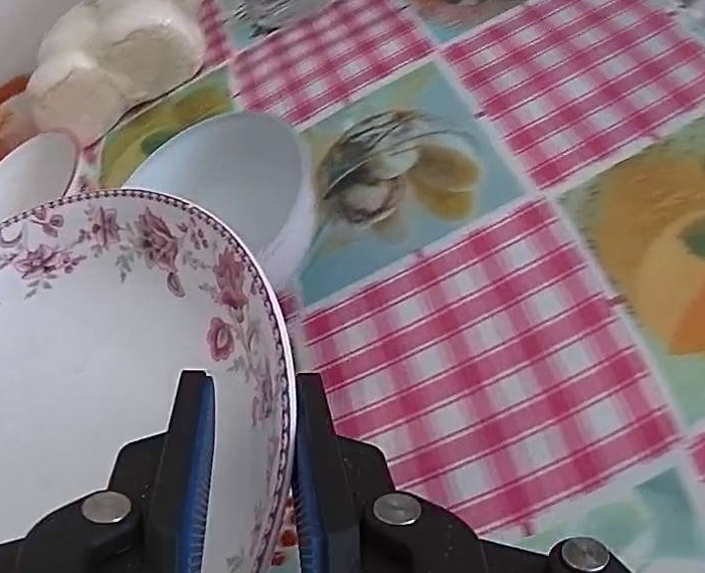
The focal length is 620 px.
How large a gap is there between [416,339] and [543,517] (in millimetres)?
92

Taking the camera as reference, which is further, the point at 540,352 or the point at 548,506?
the point at 540,352

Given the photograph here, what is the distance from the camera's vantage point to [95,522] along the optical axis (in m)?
0.07

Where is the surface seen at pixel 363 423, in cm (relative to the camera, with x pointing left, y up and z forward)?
(-0.5, -5.5, 24.6)

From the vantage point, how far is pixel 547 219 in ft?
0.85

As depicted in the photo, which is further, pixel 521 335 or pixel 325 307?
pixel 325 307

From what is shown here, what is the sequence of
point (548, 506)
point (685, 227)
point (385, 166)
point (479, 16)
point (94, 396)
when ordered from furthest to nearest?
point (479, 16)
point (385, 166)
point (685, 227)
point (548, 506)
point (94, 396)

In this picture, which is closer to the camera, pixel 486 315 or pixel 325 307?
pixel 486 315

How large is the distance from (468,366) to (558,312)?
42mm

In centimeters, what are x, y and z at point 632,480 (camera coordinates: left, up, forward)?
(-9.9, -6.8, 19.2)

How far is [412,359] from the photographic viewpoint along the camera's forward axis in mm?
253

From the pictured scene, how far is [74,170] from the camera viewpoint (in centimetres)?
32.3

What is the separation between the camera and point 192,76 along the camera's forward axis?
17.58 inches

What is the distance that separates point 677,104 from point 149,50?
351 millimetres

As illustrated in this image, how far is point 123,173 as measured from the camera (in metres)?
0.41

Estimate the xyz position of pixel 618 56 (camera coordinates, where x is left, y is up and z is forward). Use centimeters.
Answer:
(-14.4, 11.4, 28.8)

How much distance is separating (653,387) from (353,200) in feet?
0.57

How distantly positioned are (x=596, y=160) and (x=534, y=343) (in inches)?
3.64

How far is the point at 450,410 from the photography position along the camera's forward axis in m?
0.23

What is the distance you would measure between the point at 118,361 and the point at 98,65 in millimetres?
322

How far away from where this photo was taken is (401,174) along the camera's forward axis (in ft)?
1.01

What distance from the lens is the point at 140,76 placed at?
0.42 meters

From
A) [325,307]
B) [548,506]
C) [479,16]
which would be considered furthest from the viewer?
[479,16]
